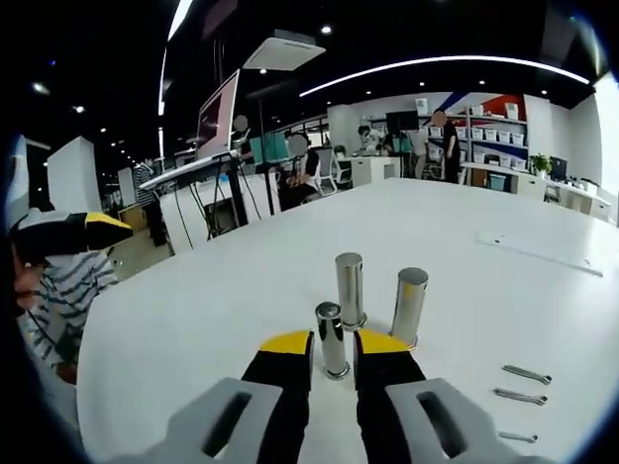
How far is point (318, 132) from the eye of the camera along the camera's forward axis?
5608mm

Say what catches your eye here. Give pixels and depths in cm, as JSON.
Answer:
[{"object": "short polished metal pin", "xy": [331, 338], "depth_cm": 10.6}, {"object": "white tabletop", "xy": [191, 324], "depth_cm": 17.7}]

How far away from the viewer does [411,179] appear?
2.837 feet

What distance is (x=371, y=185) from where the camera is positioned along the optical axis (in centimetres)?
76.6

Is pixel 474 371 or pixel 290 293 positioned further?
pixel 290 293

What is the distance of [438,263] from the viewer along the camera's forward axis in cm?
22.6

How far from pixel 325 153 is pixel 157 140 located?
412.2 centimetres

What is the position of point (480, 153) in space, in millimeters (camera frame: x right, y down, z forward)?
(3773, -1810, 3258)

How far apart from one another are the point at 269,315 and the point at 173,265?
0.24m

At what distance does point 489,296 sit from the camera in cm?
14.9

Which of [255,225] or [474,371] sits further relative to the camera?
[255,225]

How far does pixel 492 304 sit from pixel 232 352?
24.8 centimetres

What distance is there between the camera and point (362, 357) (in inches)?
2.91

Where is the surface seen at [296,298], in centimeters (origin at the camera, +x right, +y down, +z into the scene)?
(-1.4, 6.9, 20.9)

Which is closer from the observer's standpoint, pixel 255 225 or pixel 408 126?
pixel 255 225

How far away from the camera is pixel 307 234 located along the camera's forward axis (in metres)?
0.37

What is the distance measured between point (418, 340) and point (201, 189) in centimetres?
203.1

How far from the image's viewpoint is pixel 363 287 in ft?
0.69
